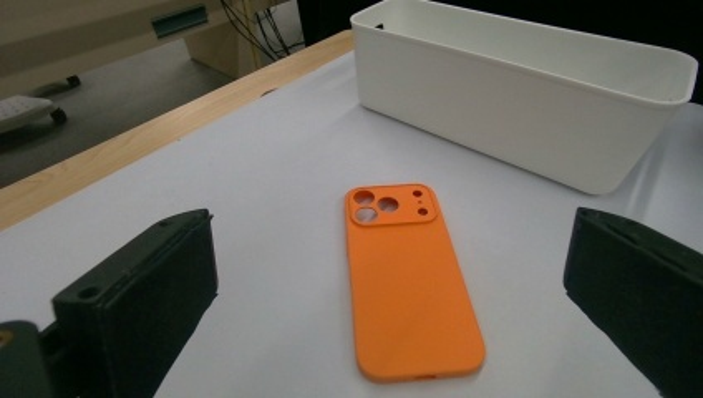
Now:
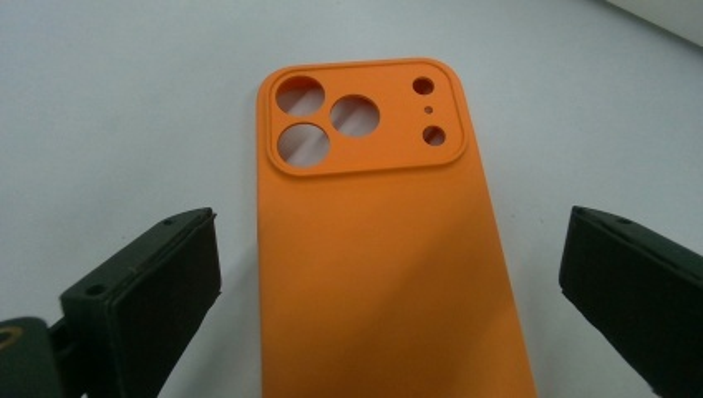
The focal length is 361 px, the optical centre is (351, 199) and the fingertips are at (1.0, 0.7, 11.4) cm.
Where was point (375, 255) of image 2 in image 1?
[400, 256]
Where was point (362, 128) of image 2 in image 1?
[391, 210]
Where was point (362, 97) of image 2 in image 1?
[390, 198]
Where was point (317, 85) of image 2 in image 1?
[371, 194]
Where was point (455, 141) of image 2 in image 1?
[431, 213]
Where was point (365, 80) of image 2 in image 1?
[391, 191]
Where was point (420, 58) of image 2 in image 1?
[415, 183]
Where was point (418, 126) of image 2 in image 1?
[415, 208]
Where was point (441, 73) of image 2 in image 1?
[425, 188]
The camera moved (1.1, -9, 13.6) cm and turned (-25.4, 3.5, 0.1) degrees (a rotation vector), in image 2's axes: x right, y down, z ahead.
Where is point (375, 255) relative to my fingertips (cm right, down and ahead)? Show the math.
Match in image 1: (400, 256)
Lens distortion: small
With the camera's turn undone = (400, 256) rotated by (25.4, -3.5, -0.1) degrees = (378, 93)
Parallax in y = 93 - 255 = -162 px
Pixels from centre = 93 - 199 = -106 px
Depth = (focal length · move down - pixels from centre · move ahead) / parallax = (361 · (-9) - (-106) · 13.6) / (-162) = (-3249 - (-1441.6)) / (-162) = -1807.4 / (-162) = 11.2 cm
Right of the camera = (x - centre x) · depth / focal length = (375 - 351) · 11.2 / 361 = 0.7 cm
Down from the camera = (y - centre y) · depth / focal length = (255 - 199) · 11.2 / 361 = 1.7 cm
Offset = (right, down, depth) - fingertips = (0.7, 1.7, 11.2) - (1.0, 0.7, 11.4) = (-0.3, 1.0, -0.2) cm
Would the fingertips close on that exact spot? yes
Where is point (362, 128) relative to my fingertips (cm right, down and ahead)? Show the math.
Match in image 1: (391, 210)
Lens distortion: small
With the camera's turn undone = (391, 210) rotated by (25.4, -3.5, -0.1) degrees = (371, 41)
Parallax in y = 41 - 128 = -87 px
Pixels from centre = 41 - 199 = -158 px
Depth = (focal length · move down - pixels from centre · move ahead) / parallax = (361 · (-9) - (-158) · 13.6) / (-87) = (-3249 - (-2148.8)) / (-87) = -1100.2 / (-87) = 12.6 cm
Right of the camera = (x - centre x) · depth / focal length = (362 - 351) · 12.6 / 361 = 0.4 cm
Down from the camera = (y - centre y) · depth / focal length = (128 - 199) · 12.6 / 361 = -2.5 cm
Offset = (right, down, depth) - fingertips = (0.4, -2.5, 12.6) - (1.0, 0.7, 11.4) = (-0.6, -3.2, 1.2) cm
Would the fingertips close on that exact spot? no
